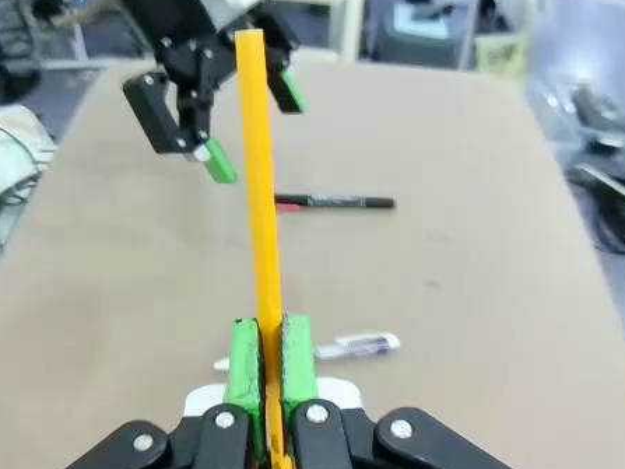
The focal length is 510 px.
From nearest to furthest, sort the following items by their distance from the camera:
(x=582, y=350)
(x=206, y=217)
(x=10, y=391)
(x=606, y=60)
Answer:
(x=10, y=391) < (x=582, y=350) < (x=206, y=217) < (x=606, y=60)

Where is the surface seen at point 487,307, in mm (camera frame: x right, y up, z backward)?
(154, -63, -425)

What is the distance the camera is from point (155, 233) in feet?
1.50

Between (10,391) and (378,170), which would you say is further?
(378,170)

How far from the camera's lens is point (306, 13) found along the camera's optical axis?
2299 millimetres

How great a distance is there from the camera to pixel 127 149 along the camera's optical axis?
53.4cm

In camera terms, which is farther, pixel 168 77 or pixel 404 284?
pixel 404 284

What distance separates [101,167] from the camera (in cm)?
51.3

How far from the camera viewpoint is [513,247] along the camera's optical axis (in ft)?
1.55

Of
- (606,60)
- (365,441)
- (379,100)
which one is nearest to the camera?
(365,441)

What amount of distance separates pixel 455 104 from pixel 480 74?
105 mm

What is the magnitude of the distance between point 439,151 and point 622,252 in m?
1.38

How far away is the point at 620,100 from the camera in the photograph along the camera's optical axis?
7.214 feet

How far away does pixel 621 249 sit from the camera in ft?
5.12

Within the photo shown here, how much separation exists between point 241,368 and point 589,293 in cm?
43.3

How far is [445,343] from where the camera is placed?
40.0 centimetres

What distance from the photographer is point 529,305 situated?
16.87 inches

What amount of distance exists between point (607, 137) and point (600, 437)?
1941 millimetres

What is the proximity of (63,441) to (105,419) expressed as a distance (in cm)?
3.7

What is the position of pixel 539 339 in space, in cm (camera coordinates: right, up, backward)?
(19.9, -9.0, -40.5)

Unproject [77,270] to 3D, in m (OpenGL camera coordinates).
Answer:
(-0.211, -0.033, -0.421)

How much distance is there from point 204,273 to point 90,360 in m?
0.12

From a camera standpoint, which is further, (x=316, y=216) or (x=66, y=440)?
(x=316, y=216)
